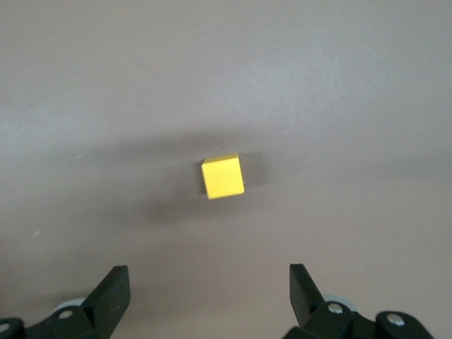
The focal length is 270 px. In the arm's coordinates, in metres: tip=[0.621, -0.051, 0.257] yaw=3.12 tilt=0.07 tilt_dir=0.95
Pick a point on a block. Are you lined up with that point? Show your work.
Block: pixel (222, 171)
Where the gripper would land: (225, 185)
Error right in the image ≈ -0.003 m
Error up in the image ≈ 0.021 m
Image right, in the arm's axes = (cos(yaw), sin(yaw)) = (cos(3.12), sin(3.12)) = (-1.000, 0.022)
Image up, in the arm's axes = (-sin(yaw), cos(yaw)) = (-0.022, -1.000)
Move = error right × image right + error up × image up = -0.003 × (-1.000, 0.022) + 0.021 × (-0.022, -1.000) = (0.003, -0.021) m
Target = tip + move = (0.621, -0.051) + (0.003, -0.021) = (0.624, -0.072) m
Distance to move = √(0.003² + (-0.021)²) = 0.021 m
Lined up (within 0.02 m)? 0.021 ≥ 0.02, so no
